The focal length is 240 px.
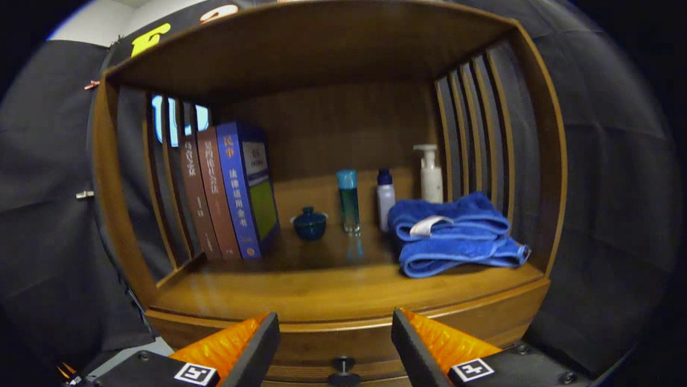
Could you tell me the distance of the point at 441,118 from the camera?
19.77 inches

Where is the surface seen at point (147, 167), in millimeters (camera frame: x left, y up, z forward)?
(296, 55, 281)

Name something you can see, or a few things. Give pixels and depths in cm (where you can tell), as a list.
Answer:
- folded blue towel (458, 234): 27.4 cm
- small lidded bowl (310, 224): 44.2 cm
- countertop (298, 289): 28.1 cm
- drawer (357, 342): 20.5 cm
- wooden cabinet (109, 181)

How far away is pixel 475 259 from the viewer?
25.3 cm

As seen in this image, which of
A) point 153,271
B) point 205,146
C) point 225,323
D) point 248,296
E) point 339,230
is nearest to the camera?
point 225,323

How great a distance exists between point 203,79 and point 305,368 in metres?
0.511

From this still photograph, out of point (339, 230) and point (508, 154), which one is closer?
point (508, 154)

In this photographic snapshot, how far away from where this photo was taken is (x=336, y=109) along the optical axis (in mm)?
524

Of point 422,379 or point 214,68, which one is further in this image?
point 214,68

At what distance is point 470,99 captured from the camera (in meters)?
0.368

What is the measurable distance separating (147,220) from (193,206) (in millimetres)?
755

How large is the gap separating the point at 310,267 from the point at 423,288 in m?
0.172

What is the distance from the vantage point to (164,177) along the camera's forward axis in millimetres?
322

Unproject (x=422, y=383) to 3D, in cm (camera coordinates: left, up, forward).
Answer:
(-3.5, -9.0, 6.7)

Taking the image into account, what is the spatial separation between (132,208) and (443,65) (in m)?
1.263

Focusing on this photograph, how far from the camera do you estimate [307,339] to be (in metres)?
0.204

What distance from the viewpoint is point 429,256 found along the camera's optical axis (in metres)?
0.267

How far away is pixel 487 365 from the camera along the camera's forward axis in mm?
56
